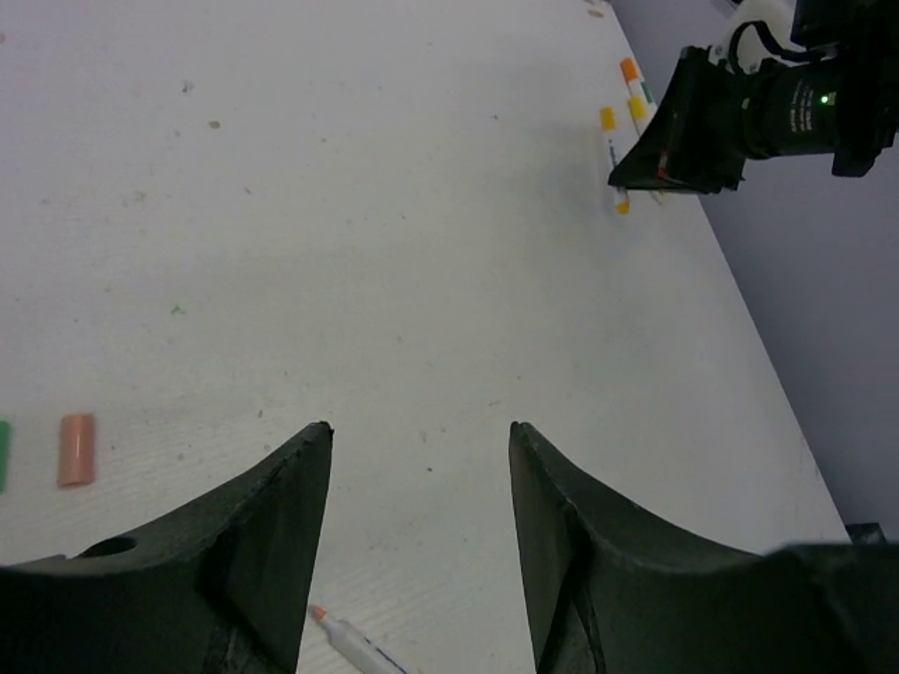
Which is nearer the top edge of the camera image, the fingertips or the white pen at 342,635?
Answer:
the fingertips
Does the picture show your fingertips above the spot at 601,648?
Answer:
yes
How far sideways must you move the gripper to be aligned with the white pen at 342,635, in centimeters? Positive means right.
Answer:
-5.2
